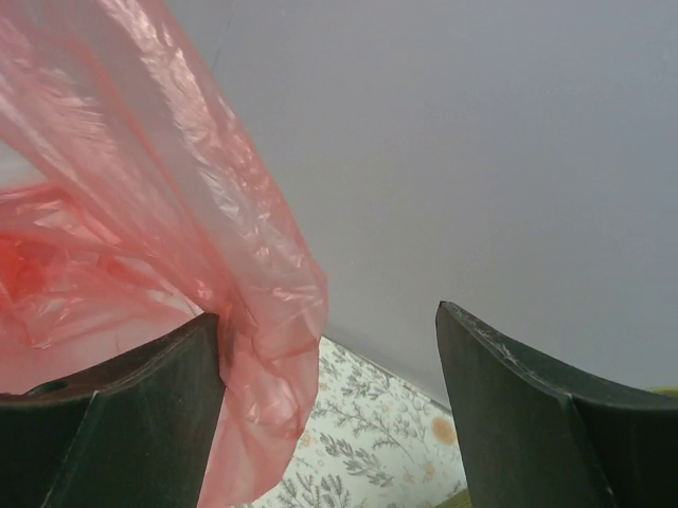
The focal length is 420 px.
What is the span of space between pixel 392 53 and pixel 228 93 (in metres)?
0.185

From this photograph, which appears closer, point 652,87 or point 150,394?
point 150,394

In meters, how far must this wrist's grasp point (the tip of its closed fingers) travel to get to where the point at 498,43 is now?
0.338

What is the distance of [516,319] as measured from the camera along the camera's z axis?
525 mm

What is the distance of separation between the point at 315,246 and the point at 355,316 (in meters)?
0.124

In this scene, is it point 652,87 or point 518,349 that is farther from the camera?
point 652,87

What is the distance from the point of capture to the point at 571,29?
35.4 cm

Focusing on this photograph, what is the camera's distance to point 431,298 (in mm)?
542

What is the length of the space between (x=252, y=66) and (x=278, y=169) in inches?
4.54

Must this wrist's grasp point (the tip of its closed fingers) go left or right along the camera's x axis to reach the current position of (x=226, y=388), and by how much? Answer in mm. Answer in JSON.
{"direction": "left", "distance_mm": 37}

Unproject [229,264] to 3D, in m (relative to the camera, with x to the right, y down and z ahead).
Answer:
(-0.035, 0.002, 0.133)

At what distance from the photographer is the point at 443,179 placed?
0.451 meters

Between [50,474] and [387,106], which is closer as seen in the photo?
[50,474]

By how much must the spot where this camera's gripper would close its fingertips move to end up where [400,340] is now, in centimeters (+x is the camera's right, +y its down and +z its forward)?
(9.0, 9.8, 44.8)

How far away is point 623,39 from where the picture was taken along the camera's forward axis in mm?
349

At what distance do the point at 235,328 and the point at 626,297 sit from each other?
19.26 inches

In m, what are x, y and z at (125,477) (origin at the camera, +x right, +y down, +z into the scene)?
(-0.039, 0.040, 0.074)

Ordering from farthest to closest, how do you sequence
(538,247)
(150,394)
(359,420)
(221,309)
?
1. (359,420)
2. (538,247)
3. (221,309)
4. (150,394)

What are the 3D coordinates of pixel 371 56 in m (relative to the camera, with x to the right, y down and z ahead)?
(0.031, -0.196, 0.401)

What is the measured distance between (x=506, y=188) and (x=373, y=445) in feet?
1.148

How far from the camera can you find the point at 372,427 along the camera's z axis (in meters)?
0.543

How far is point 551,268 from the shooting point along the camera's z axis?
474 mm

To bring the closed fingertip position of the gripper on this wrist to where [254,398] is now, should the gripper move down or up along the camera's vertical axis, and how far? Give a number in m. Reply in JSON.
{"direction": "down", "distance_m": 0.029}

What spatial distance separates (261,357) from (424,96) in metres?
0.349

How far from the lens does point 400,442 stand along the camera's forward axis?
21.56 inches

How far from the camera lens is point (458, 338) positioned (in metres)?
0.125

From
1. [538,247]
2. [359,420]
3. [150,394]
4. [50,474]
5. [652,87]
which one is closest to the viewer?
[50,474]
